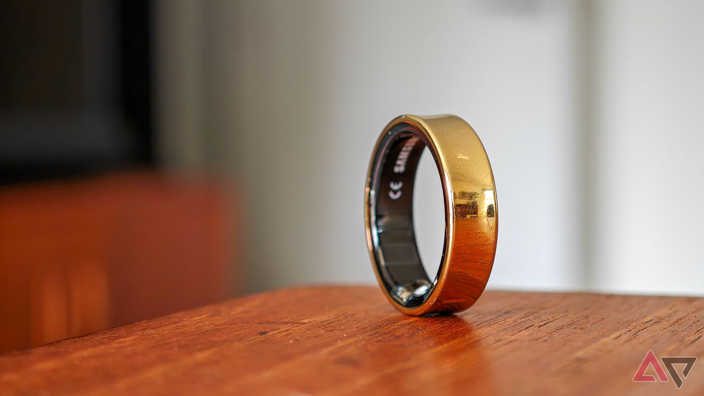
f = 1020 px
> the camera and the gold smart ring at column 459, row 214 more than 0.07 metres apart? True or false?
True.
